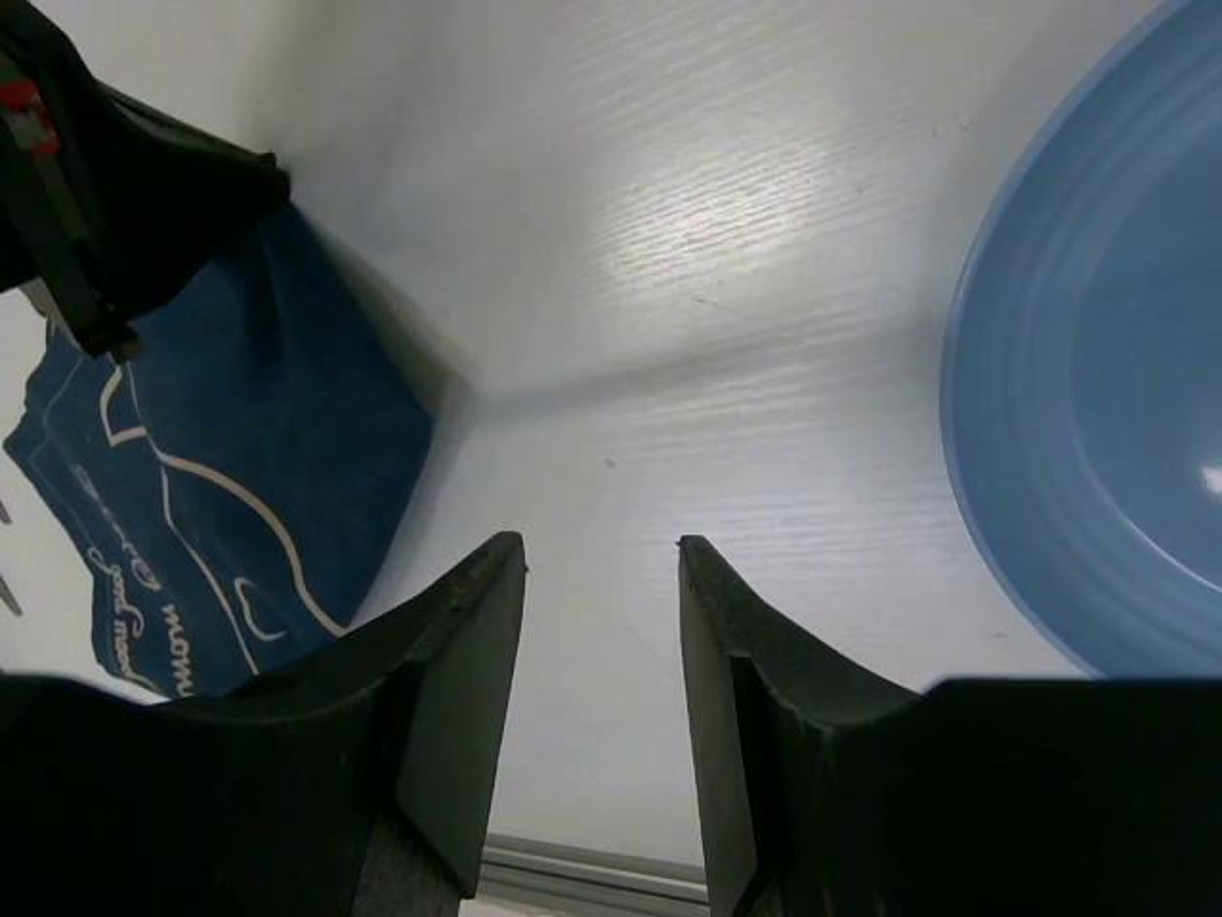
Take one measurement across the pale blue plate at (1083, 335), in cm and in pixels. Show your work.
Physical size ~ 14.9 cm
Edges: (1081, 85), (1081, 665)
Apparent size = 665 - 85 = 580 px
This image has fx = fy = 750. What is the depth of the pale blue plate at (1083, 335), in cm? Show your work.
Depth = focal length * physical size / apparent size = 750 * 14.9 / 580 = 19.3 cm
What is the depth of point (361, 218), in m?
0.29
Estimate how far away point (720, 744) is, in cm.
7.8
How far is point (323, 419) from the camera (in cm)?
31.0
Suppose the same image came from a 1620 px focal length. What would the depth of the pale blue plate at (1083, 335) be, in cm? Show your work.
Depth = focal length * physical size / apparent size = 1620 * 14.9 / 580 = 41.6 cm
